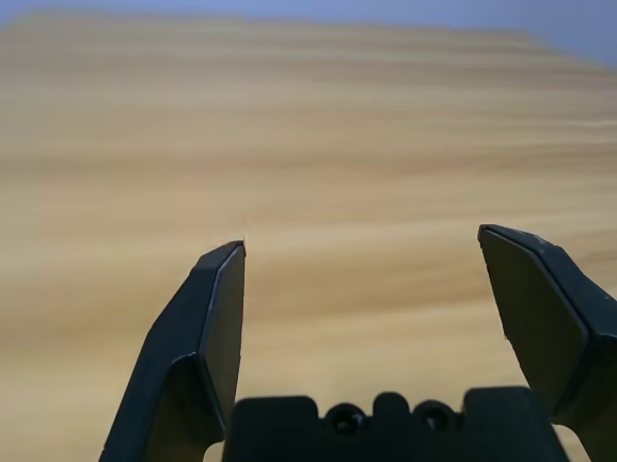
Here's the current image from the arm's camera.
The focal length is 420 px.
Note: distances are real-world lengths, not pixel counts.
Now find how far the point at (570, 296) is from the point at (144, 392).
Answer: 8 centimeters.
Compared with the point at (298, 338), is the point at (570, 296) closer to the camera?
Answer: Yes.
The point at (563, 416) and the point at (128, 308): which is further from the camera?
Answer: The point at (128, 308).
